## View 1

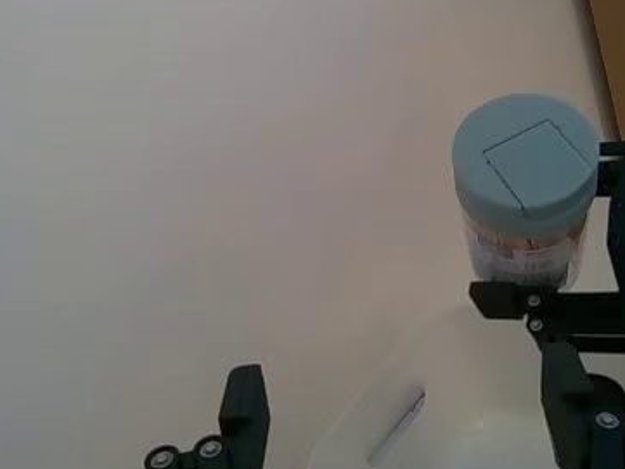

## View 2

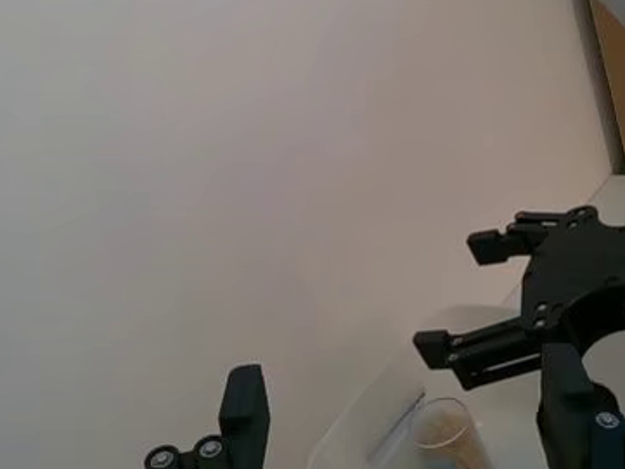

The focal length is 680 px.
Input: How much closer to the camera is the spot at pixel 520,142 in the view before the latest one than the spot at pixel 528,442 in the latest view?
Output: 13 in
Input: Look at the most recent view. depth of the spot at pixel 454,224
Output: 27 in
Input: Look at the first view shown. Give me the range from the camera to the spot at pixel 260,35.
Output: 20 in
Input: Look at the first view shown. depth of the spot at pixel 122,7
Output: 17 in
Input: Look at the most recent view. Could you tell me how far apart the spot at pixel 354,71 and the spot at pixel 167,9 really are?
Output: 7 in
